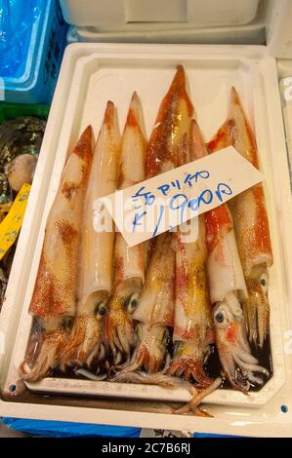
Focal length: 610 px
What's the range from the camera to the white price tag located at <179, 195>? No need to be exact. Somewhere near 65cm.
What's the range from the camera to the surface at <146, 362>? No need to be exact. Somewhere near 60cm.
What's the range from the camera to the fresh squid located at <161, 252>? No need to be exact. Somewhere near 64cm.
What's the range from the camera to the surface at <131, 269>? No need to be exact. Somewhere near 62cm.
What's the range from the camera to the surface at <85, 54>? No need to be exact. Somewhere near 83cm.
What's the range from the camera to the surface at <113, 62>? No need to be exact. Somewhere near 83cm.
